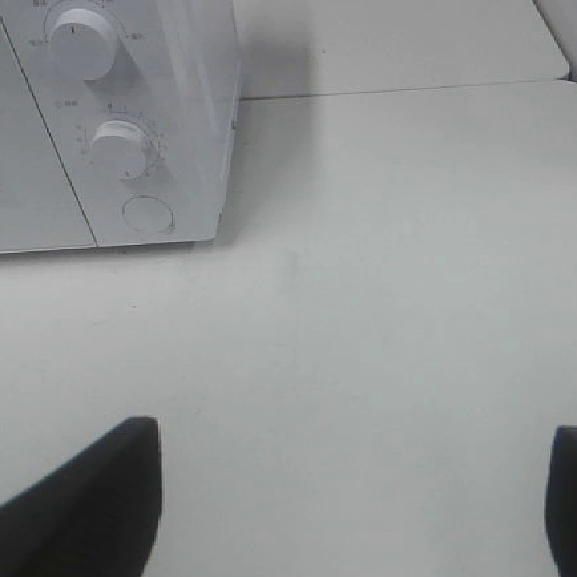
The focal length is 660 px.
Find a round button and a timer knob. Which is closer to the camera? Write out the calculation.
Round button: pixel (84, 45), depth ≈ 38.4 cm
Timer knob: pixel (122, 146), depth ≈ 43.3 cm
Compare the depths: 38.4 < 43.3
Closer to the camera: round button
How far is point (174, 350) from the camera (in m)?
0.462
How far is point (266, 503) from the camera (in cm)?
38.1
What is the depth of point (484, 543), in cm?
36.0
